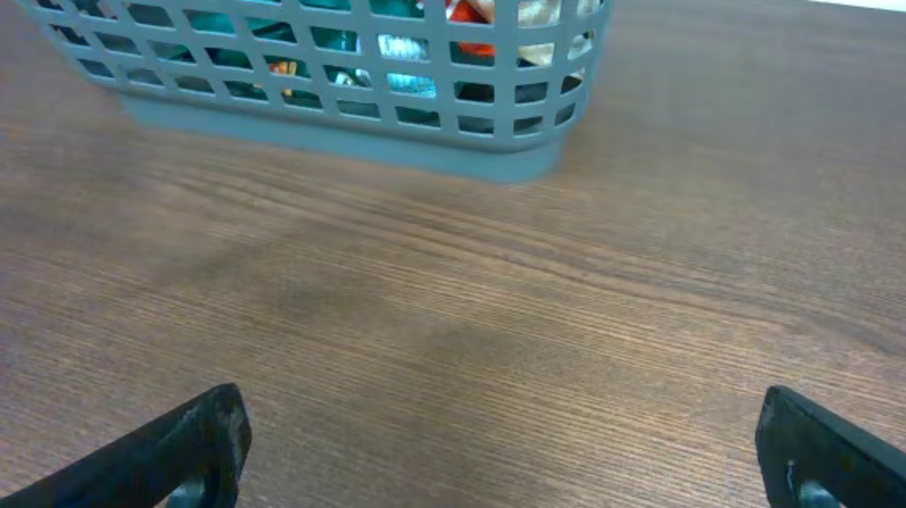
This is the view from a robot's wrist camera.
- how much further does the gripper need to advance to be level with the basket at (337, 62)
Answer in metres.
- Roughly 0.216m ahead of the tips.
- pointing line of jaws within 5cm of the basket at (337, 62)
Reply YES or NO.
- NO.
